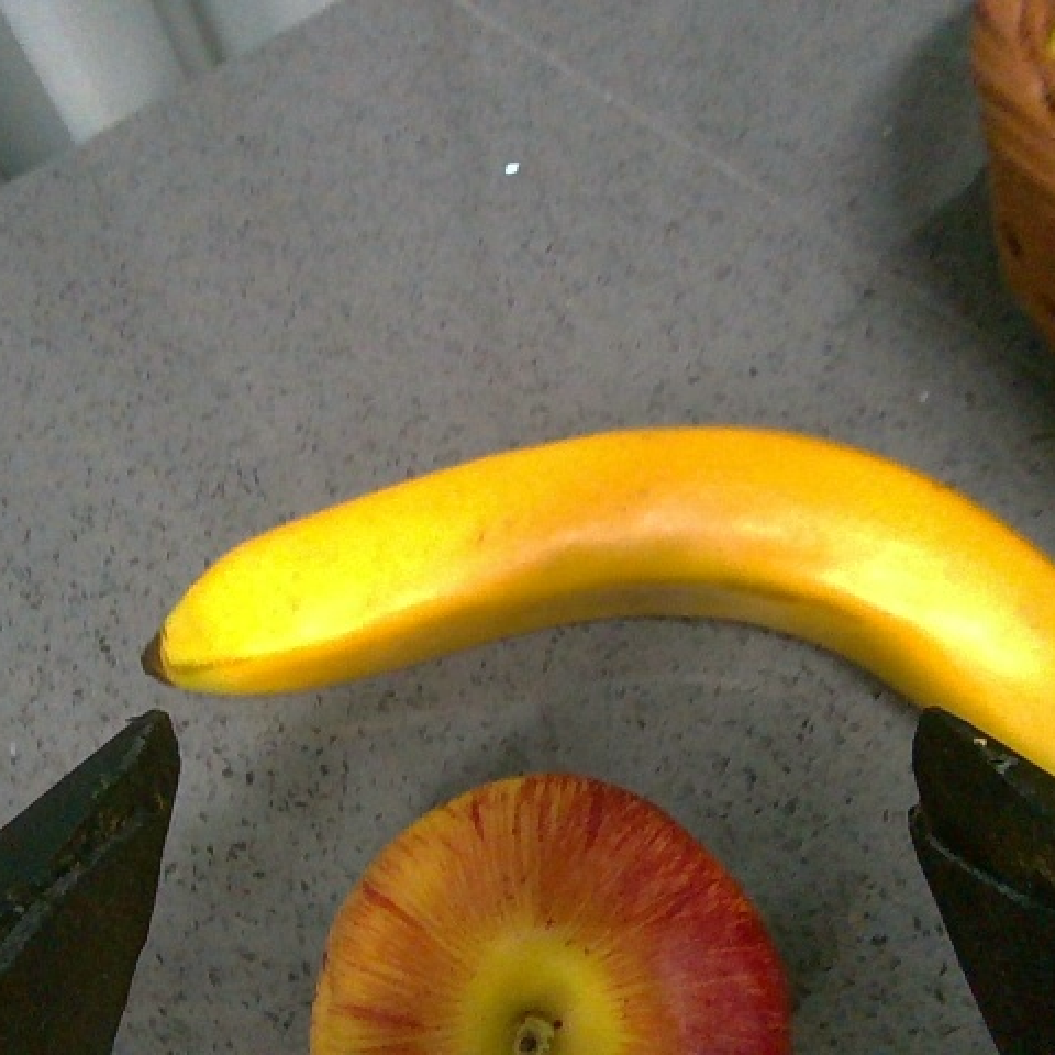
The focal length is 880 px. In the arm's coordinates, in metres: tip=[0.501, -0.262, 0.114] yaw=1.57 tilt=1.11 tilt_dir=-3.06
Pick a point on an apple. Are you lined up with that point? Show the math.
Apple: pixel (550, 926)
Going straight down, the gripper lands at: (536, 784)
Offset right in the image ≈ 0.001 m
Offset up in the image ≈ -0.018 m
Image right, in the arm's axes = (cos(yaw), sin(yaw)) = (cos(1.57), sin(1.57)) = (0.001, 1.000)
Image up, in the arm's axes = (-sin(yaw), cos(yaw)) = (-1.000, 0.001)
Move = offset right × image right + offset up × image up = 0.001 × (0.001, 1.000) + (-0.018) × (-1.000, 0.001) = (0.018, 0.001) m
Goal = tip + move = (0.501, -0.262) + (0.018, 0.001) = (0.519, -0.261) m
Length of the move = √(0.018² + 0.001²) = 0.018 m
Lined up (within 0.02 m)? 0.018 < 0.02, so yes
